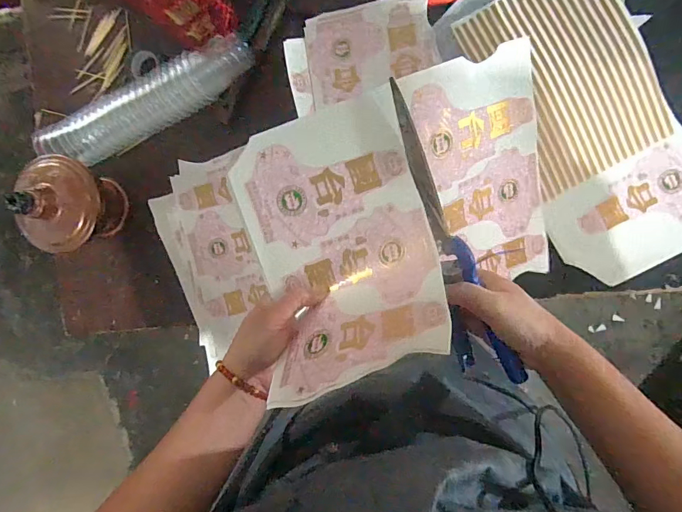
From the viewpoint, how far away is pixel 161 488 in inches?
12.91

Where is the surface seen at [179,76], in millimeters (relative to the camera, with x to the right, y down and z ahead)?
(-200, -223, 516)

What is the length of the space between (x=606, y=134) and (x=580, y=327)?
2.986ft

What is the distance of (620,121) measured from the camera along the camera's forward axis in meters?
0.48

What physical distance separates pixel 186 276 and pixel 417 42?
425 mm

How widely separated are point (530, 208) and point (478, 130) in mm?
119

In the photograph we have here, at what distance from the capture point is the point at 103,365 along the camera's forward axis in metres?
1.40

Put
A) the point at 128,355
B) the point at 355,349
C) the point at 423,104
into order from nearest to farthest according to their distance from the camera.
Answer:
the point at 355,349 → the point at 423,104 → the point at 128,355

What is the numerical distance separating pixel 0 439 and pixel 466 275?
5.959 feet

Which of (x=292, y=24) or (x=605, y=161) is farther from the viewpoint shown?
(x=292, y=24)

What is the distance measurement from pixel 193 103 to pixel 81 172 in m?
0.16

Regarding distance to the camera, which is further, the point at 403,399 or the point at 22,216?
the point at 22,216

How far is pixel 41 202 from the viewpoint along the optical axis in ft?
1.60

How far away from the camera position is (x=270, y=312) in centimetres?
37.7

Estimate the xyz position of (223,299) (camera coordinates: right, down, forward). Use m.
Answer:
(-0.163, 0.061, 0.579)

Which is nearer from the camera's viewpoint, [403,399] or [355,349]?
[355,349]

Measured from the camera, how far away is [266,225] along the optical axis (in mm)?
399

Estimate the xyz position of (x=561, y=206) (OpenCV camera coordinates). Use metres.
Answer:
(0.270, -0.060, 0.507)

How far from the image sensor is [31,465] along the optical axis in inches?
59.99

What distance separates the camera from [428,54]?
1.618 feet

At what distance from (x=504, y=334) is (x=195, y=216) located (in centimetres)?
42.5

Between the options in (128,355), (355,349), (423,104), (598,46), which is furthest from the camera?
(128,355)

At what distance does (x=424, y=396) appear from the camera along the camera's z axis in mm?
411
